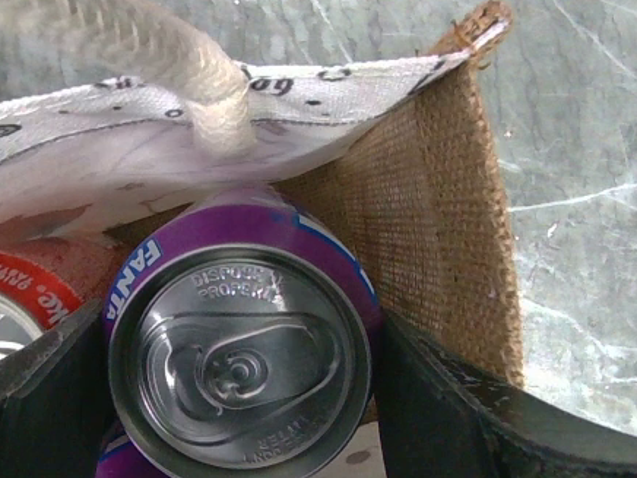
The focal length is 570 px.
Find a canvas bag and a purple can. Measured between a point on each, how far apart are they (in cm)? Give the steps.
Canvas bag: at (411, 152), depth ≈ 12.5 cm
Purple can: at (243, 313), depth ≈ 11.4 cm
Offset in the image plane ≈ 5.0 cm
Depth offset = 12.5 − 11.4 = 1.1 cm
Straight-line distance = √(offset in the image plane² + depth offset²) = √(5.0² + 1.1²) = 5.1 cm
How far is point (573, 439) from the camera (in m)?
0.070
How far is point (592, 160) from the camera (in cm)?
24.3
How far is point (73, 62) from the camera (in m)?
0.245
